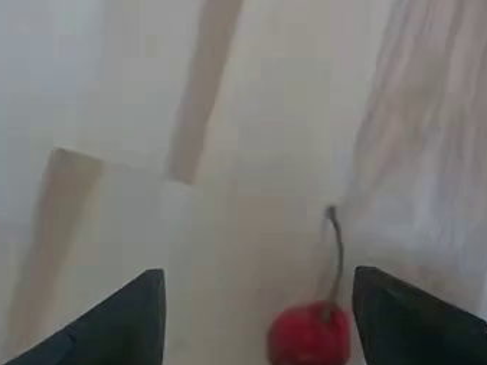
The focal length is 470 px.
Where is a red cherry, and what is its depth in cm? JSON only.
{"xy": [309, 333], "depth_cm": 12.5}
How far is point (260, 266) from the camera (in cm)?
13.5
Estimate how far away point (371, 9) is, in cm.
13.8
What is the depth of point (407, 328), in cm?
8.1
